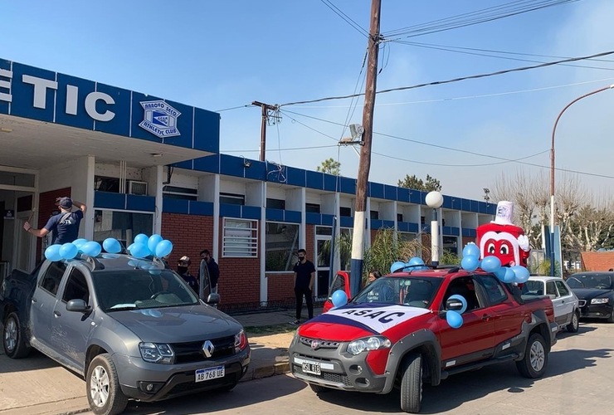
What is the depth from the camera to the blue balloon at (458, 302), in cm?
673.8
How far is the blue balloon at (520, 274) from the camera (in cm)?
853.1
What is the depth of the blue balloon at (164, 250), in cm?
829.7
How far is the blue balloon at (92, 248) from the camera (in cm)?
762.5
